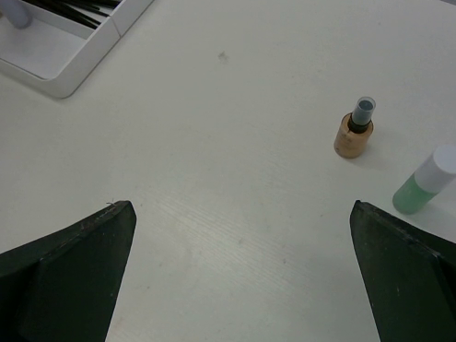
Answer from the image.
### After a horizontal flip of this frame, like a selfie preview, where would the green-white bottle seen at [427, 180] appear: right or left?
left

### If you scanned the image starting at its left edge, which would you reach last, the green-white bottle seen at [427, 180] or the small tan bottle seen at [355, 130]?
the green-white bottle

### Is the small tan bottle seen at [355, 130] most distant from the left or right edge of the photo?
left

